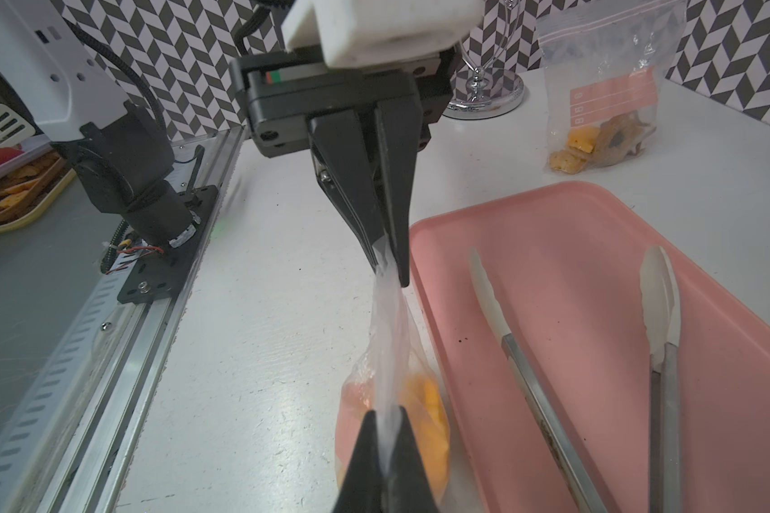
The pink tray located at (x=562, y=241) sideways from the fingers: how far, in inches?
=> 7.7 inches right
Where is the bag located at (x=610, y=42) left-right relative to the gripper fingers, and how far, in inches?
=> 10.2 inches right
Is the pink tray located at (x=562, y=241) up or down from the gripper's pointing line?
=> down
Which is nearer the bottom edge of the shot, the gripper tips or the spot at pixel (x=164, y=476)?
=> the spot at pixel (x=164, y=476)
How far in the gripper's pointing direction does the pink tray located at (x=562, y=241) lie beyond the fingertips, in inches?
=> 8.5 inches
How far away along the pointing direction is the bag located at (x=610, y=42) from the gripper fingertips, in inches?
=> 12.7 inches
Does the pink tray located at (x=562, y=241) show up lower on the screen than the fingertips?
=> no
